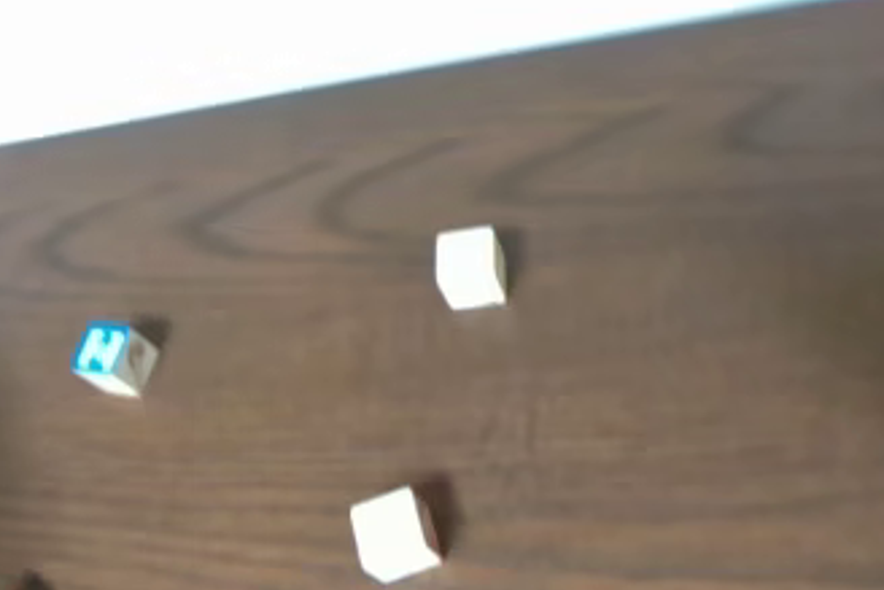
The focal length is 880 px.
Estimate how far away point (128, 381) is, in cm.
49.3
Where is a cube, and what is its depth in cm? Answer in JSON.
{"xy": [394, 521], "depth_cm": 39.9}
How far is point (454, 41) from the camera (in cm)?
55.4
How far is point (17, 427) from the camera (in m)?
0.520
